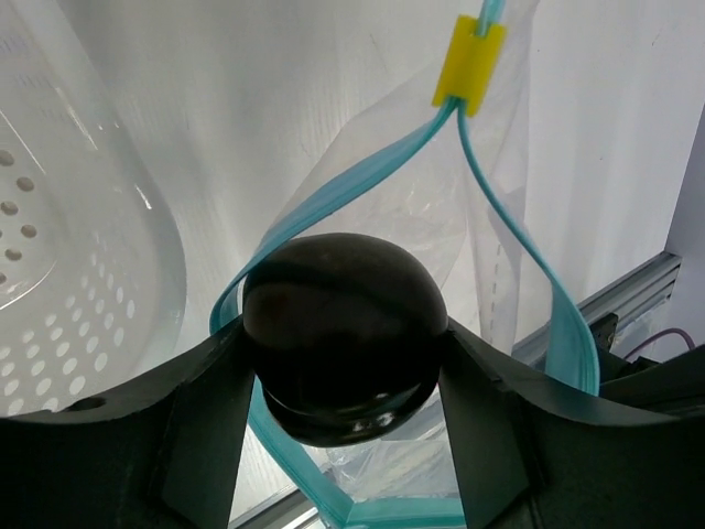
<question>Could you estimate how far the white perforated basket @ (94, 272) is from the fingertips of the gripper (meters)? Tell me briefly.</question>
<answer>Looks like 0.14 m.</answer>
